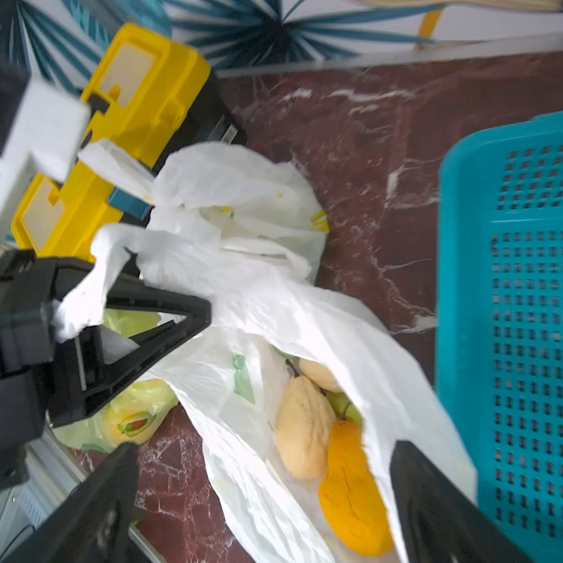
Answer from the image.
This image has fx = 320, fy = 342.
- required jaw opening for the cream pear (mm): 46
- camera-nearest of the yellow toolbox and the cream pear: cream pear
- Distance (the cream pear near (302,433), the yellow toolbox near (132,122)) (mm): 377
